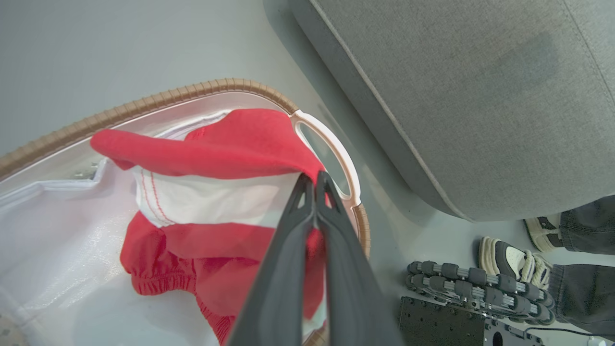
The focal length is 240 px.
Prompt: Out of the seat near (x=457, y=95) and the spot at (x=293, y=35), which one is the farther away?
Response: spot at (x=293, y=35)

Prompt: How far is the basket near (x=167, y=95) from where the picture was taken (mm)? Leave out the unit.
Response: 183

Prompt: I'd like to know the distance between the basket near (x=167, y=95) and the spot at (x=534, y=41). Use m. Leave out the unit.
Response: 0.348

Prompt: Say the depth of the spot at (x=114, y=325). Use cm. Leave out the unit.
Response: 19.1

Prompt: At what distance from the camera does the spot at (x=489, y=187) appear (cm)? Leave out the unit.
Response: 31.4

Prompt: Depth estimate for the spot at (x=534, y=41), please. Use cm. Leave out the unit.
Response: 22.3

